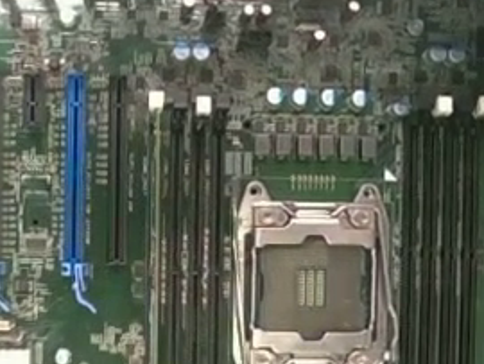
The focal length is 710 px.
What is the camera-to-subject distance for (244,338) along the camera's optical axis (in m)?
0.34

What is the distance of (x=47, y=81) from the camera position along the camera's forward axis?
348 mm

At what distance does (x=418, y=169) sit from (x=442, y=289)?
0.06 meters

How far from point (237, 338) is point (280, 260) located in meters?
0.04

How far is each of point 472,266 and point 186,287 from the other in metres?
0.14

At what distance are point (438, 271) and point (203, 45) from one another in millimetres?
161

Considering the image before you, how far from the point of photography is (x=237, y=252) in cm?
34.9

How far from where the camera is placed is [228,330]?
1.131 feet

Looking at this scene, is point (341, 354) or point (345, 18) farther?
point (345, 18)

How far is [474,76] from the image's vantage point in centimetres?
38.0

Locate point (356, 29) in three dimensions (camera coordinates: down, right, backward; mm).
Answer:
(-74, 55, -374)

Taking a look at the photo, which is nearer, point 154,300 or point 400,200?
point 154,300

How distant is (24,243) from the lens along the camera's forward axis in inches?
13.28

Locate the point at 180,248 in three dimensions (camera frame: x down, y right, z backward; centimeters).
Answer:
(3.3, -3.1, -34.6)

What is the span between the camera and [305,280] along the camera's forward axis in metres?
0.35

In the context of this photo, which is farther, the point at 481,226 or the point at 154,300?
the point at 481,226

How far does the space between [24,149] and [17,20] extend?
2.50 inches

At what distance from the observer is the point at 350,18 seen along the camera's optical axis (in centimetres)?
37.3

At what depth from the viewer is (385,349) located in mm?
354

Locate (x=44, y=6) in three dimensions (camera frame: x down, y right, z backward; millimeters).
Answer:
(-86, -98, -352)

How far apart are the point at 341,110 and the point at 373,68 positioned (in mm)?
26
